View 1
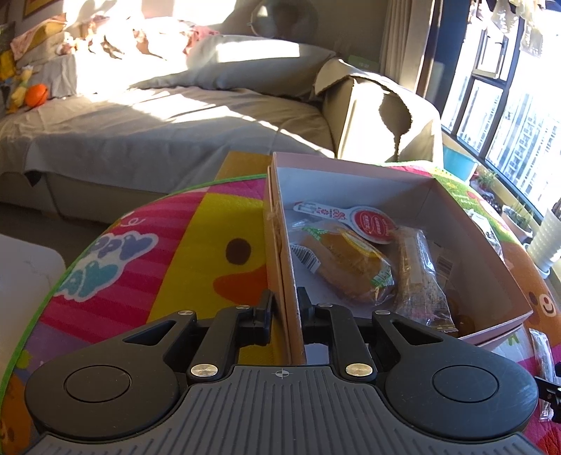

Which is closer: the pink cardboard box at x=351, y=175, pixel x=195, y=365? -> Pixel x=195, y=365
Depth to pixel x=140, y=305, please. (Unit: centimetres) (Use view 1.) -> Roughly 16.5 cm
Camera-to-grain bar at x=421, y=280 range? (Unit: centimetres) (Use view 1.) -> Roughly 17.8 cm
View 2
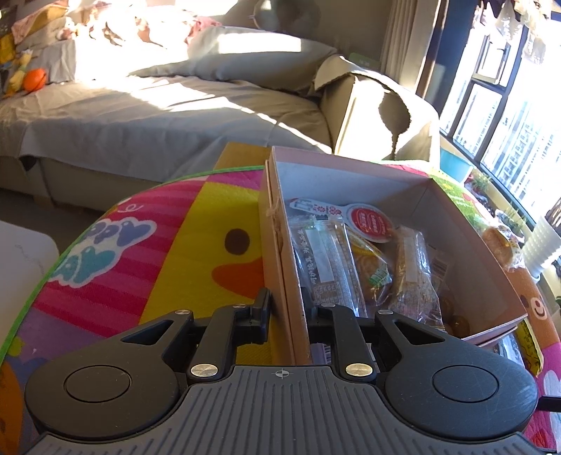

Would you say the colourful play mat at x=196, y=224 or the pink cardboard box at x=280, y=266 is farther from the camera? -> The colourful play mat
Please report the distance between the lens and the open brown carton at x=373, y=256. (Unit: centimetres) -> Roughly 18.8 cm
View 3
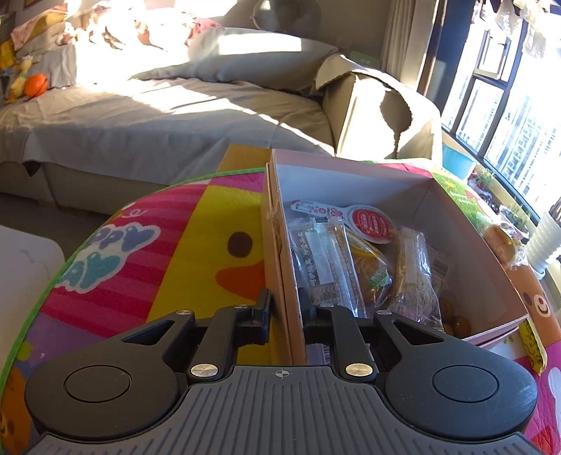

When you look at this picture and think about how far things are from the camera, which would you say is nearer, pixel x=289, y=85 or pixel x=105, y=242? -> Pixel x=105, y=242
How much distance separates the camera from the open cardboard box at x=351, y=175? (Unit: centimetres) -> Roughly 25.9 cm
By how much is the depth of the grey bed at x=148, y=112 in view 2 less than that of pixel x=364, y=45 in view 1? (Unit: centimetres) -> 37.9 cm
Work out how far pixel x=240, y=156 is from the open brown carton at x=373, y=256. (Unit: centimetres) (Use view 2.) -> Roughly 25.1 cm
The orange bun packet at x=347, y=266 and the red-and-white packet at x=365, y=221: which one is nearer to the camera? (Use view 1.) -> The orange bun packet
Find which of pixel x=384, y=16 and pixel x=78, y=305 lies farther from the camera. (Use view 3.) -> Pixel x=384, y=16
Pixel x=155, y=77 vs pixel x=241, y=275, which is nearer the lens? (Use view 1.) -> Pixel x=241, y=275
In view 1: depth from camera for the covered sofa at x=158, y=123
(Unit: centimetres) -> Roughly 66.7 cm
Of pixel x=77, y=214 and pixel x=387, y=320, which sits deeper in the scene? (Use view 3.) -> Pixel x=77, y=214
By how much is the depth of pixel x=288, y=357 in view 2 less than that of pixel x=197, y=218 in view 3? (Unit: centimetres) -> 12.9 cm
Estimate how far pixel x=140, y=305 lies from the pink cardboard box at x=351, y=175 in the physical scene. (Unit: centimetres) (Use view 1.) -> Roughly 21.7 cm
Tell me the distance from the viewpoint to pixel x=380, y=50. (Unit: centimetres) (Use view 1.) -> Roughly 101.1 cm
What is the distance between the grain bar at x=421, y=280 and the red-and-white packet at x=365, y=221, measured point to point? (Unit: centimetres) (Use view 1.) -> Roughly 8.7 cm
